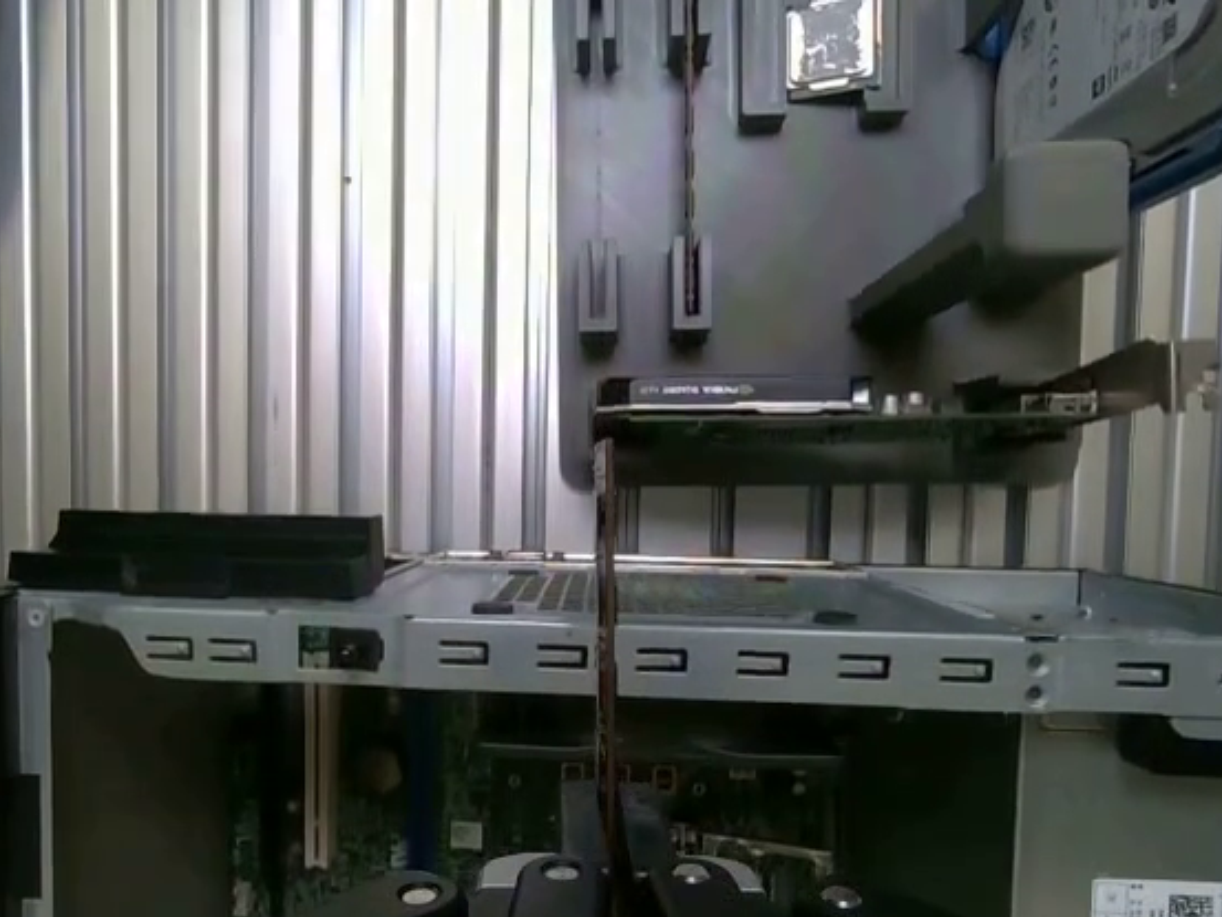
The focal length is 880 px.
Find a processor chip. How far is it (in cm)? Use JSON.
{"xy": [831, 32], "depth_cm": 33.2}
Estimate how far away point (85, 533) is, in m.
0.235
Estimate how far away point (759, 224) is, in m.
0.346
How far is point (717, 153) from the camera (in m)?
0.346
